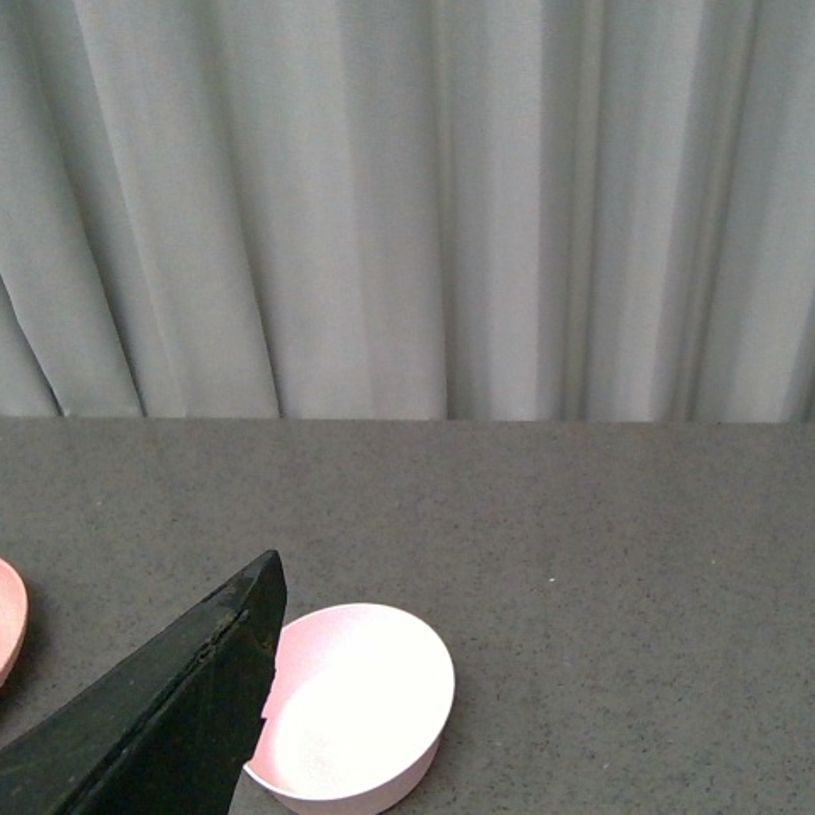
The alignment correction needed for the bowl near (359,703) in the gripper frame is 9.1 centimeters left and 29.0 centimeters down.
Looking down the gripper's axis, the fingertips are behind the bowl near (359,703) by 19.3 centimeters.
